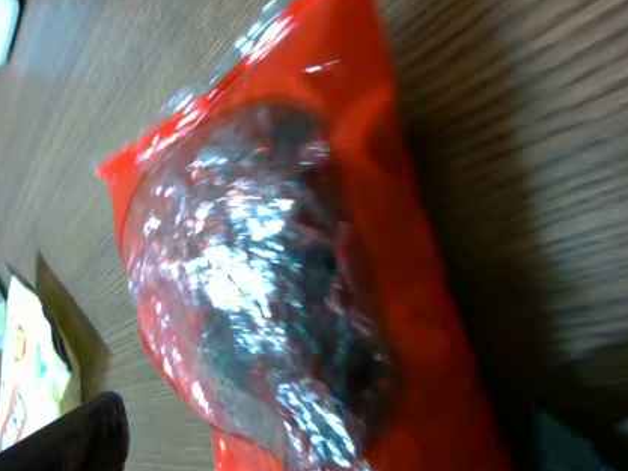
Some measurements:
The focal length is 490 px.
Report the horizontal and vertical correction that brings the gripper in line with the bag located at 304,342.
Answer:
0.3 centimeters left and 1.8 centimeters up
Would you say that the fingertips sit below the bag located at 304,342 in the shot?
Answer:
yes
